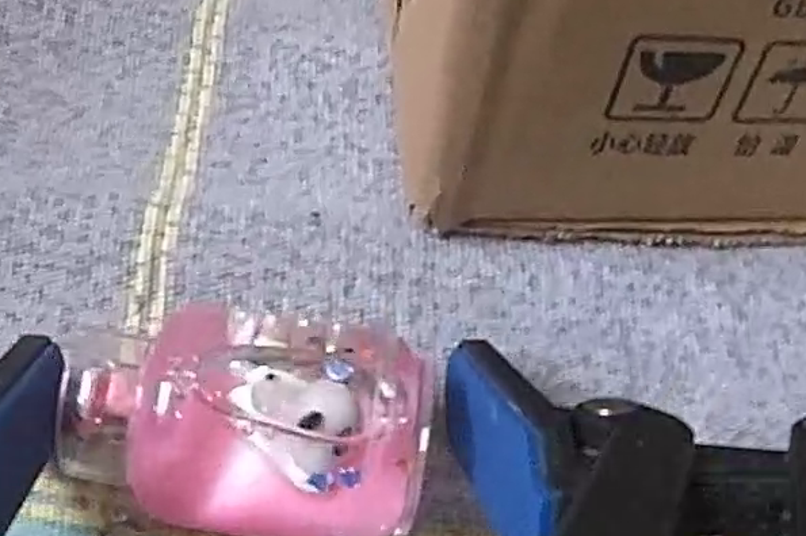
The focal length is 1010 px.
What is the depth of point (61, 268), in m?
0.17
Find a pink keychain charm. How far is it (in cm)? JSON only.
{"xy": [239, 424], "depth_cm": 12.6}
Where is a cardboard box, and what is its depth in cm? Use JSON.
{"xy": [607, 57], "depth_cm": 14.7}
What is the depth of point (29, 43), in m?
0.21
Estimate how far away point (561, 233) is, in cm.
17.9
